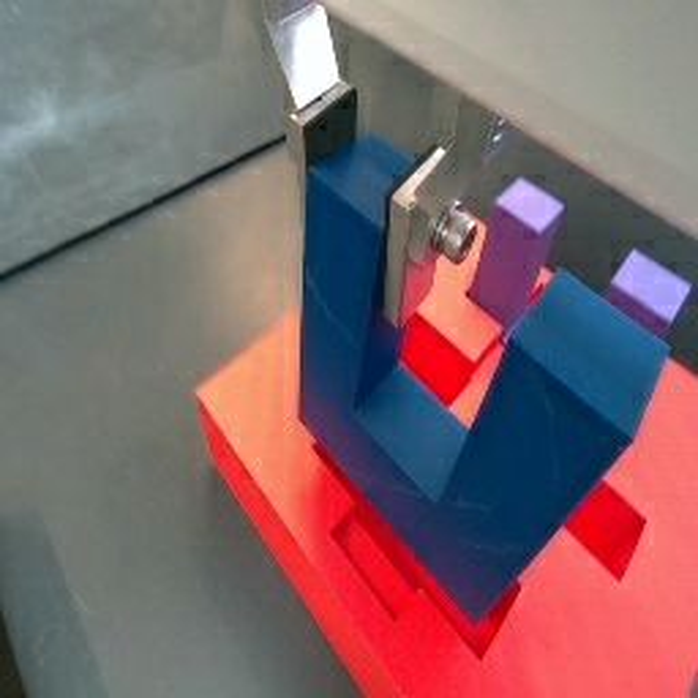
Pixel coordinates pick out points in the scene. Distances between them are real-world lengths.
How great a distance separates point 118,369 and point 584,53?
0.315 metres

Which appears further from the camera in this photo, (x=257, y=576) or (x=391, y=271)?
(x=257, y=576)

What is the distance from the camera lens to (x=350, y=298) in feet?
0.457

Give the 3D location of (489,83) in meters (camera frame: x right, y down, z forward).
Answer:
(0.026, -0.034, 0.073)

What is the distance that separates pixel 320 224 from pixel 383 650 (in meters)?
0.129

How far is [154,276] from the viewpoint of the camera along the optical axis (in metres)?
0.356

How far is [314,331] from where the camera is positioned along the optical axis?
0.160m

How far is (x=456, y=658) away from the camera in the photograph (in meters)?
0.171

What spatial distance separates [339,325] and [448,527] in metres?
0.066

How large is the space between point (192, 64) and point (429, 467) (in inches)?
16.31

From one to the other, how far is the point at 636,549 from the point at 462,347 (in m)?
0.115

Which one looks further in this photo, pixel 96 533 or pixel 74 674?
pixel 96 533

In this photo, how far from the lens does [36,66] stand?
36.1 cm

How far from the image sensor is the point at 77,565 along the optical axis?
0.233 m

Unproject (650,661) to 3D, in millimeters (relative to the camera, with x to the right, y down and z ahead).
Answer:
(127, 97, 174)

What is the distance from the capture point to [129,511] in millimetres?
251

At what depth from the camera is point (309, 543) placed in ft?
0.632

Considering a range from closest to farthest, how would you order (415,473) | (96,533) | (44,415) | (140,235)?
(415,473) → (96,533) → (44,415) → (140,235)

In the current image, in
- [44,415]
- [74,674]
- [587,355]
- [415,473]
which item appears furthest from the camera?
[44,415]

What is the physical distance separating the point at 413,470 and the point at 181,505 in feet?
0.530

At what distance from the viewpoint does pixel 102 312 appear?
1.089 feet

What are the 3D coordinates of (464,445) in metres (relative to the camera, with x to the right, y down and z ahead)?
(0.037, 0.022, 0.129)

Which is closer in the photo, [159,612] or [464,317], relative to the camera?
[159,612]
